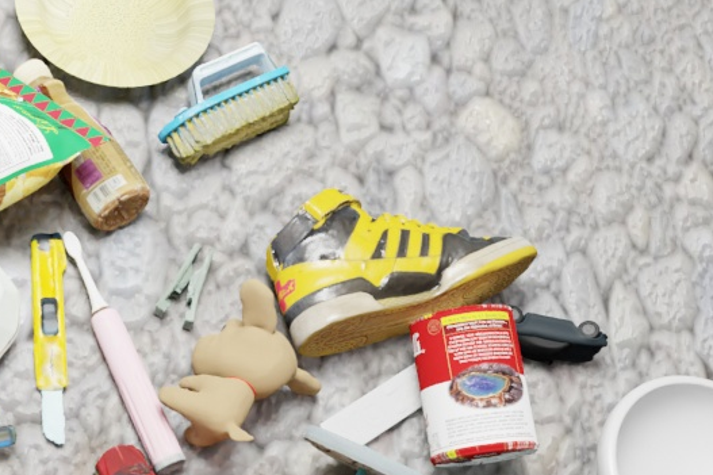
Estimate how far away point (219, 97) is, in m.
1.095
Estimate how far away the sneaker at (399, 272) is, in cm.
106.8
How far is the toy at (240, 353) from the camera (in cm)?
98.7
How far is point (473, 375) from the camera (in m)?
0.968
